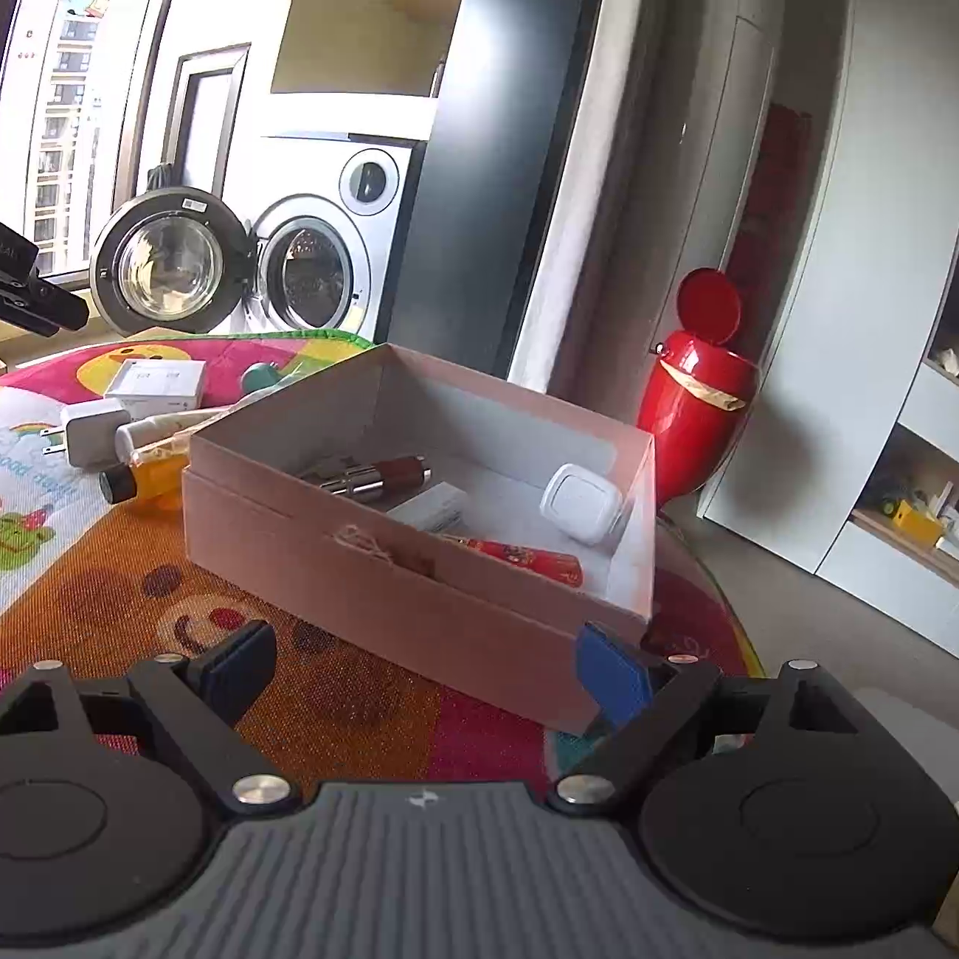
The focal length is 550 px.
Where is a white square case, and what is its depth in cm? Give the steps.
Position in the image: (583, 502)
Endpoints: (546, 486), (618, 524)
Apparent size = √((618 - 546)² + (524 - 486)²) = 81 px
Real size ≈ 4.9 cm
Depth = focal length × real size / apparent size = 550 × 4.9 / 81 = 33.3 cm
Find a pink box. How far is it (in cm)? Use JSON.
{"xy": [417, 591], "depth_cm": 19.5}
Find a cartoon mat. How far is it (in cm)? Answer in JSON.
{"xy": [49, 591], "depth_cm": 20.5}
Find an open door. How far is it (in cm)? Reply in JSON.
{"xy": [240, 266], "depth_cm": 149.6}
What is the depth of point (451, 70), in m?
1.01
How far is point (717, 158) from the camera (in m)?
1.01
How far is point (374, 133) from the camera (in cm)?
119.4
